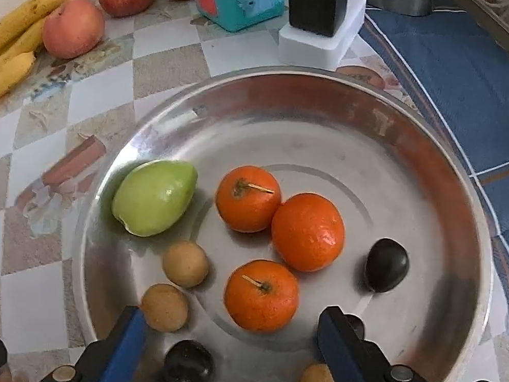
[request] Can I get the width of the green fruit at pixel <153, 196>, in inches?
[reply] 2.1in
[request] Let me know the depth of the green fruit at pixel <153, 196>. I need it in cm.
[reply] 16.9cm
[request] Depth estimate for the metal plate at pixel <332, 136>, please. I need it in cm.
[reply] 20.1cm
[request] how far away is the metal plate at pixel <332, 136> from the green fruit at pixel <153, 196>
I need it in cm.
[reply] 12.5cm
